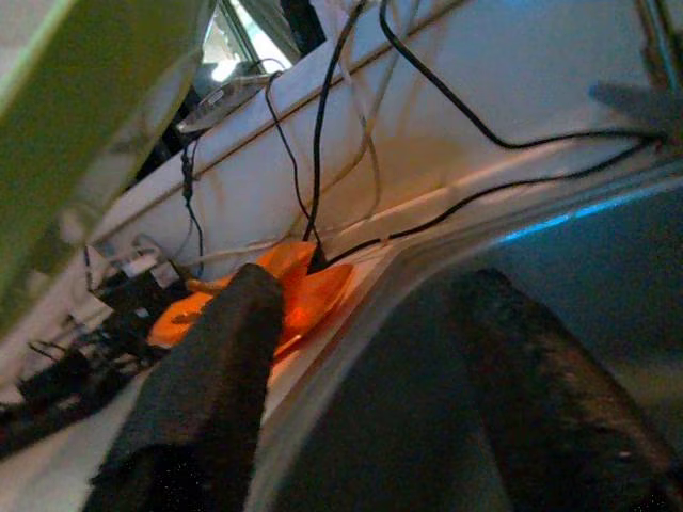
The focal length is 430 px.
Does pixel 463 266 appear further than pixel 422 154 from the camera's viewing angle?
No

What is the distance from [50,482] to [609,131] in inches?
23.01

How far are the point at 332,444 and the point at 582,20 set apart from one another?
0.405 metres

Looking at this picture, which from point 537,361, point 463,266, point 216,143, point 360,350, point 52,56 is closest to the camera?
point 537,361

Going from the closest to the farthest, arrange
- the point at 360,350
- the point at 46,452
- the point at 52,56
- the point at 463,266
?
1. the point at 52,56
2. the point at 360,350
3. the point at 463,266
4. the point at 46,452

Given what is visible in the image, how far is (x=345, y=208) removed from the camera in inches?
21.98

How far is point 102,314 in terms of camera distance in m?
0.678

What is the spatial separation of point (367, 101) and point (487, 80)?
0.420ft

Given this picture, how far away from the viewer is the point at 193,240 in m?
0.714

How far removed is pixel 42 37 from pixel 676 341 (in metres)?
0.444

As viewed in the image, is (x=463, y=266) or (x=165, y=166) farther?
(x=165, y=166)

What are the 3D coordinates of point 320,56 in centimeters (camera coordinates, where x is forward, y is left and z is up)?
(46.6, 2.2, 21.5)

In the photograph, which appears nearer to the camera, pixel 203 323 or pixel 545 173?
pixel 203 323

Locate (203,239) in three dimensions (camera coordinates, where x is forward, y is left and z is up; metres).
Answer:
(0.702, 0.226, 0.021)

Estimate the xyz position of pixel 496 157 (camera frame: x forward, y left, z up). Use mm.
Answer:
(453, -166, 101)

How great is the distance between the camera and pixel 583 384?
63mm

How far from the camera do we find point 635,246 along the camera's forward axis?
339 millimetres

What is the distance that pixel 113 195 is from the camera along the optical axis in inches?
5.35

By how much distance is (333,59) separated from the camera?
42.7cm

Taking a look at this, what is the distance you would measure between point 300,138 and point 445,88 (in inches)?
8.43

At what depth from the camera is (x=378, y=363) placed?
329mm

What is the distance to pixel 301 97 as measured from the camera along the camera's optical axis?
1.657 ft

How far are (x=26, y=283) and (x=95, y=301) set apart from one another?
25.20 inches
